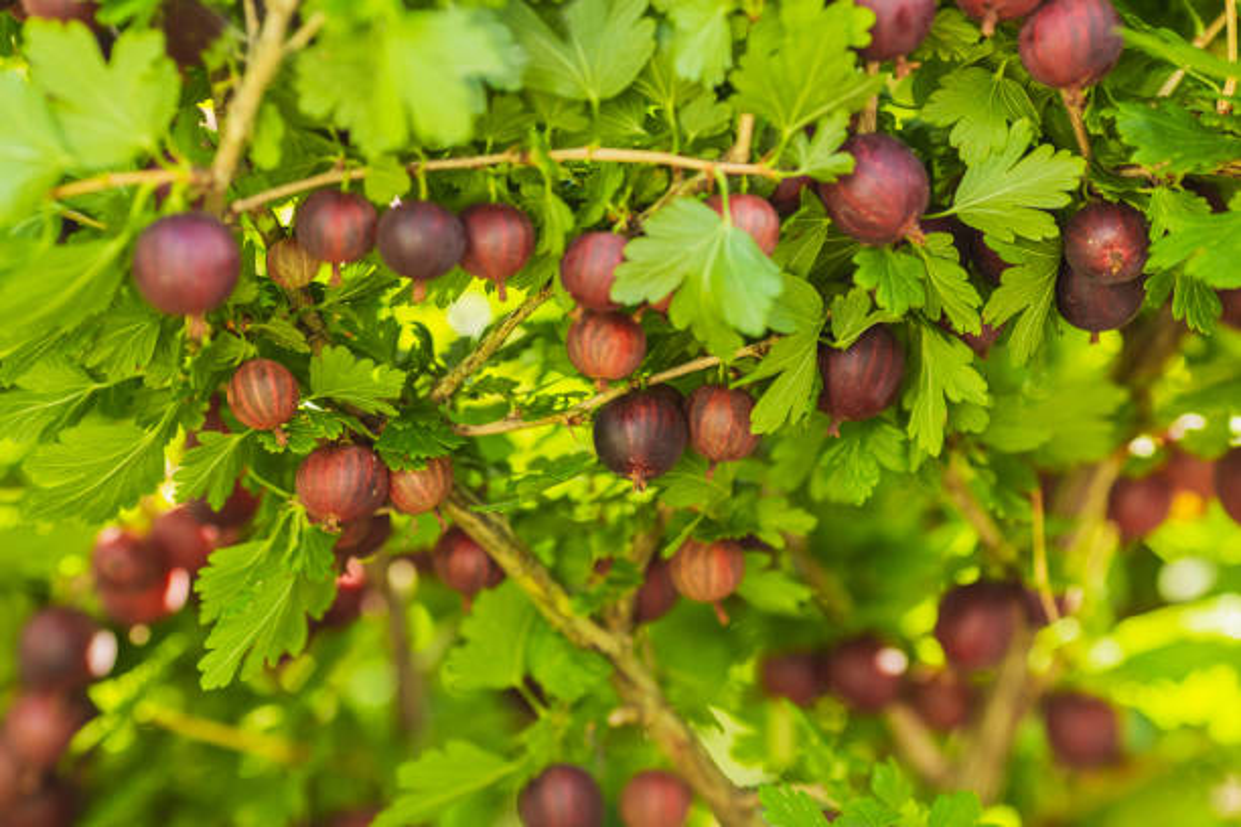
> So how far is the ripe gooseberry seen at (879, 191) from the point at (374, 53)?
3.6 inches.
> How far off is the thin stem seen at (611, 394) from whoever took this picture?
13.7 inches.
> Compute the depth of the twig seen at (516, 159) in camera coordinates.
12.1 inches.
